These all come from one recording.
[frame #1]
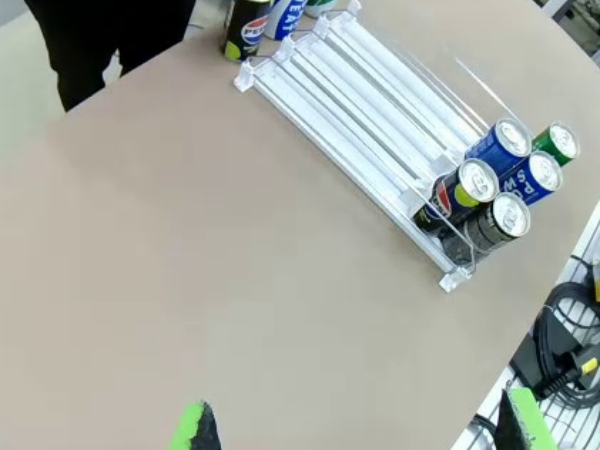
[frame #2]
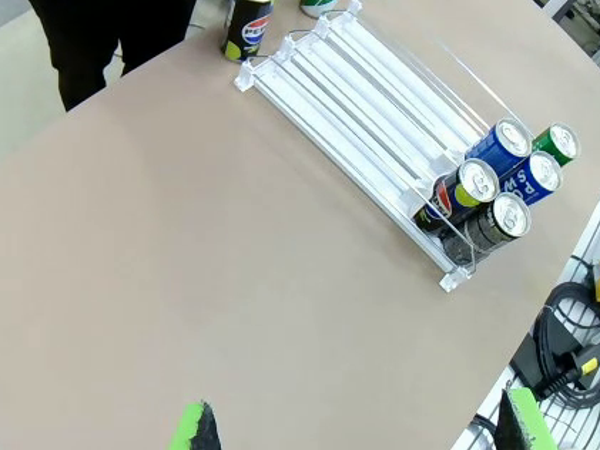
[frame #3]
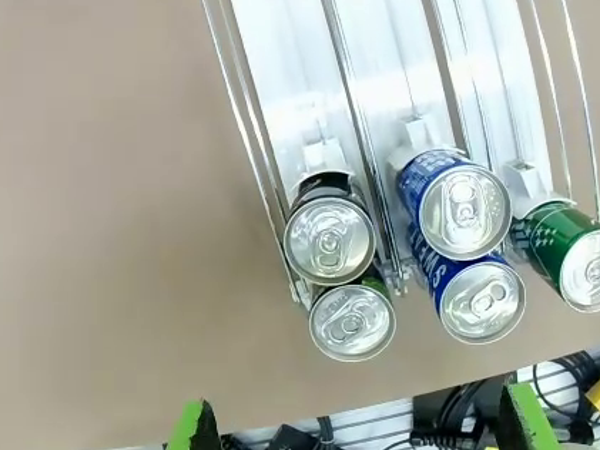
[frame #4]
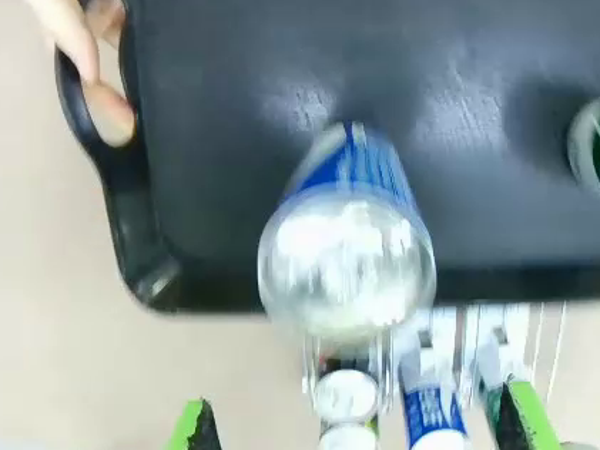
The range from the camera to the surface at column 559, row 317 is 48.3 centimetres.
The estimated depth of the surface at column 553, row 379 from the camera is 50.6 centimetres.
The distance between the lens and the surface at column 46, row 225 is 50.4 centimetres.
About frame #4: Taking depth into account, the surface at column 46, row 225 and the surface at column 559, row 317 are 54.8 centimetres apart.
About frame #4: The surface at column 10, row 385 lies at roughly 57.9 centimetres from the camera.
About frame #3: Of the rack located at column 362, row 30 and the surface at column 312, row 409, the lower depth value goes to the rack located at column 362, row 30.
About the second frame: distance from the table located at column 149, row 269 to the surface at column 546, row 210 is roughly 57.5 centimetres
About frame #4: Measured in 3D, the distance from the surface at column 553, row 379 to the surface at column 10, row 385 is 66.7 centimetres.
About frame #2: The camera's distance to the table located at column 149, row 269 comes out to 52.5 centimetres.
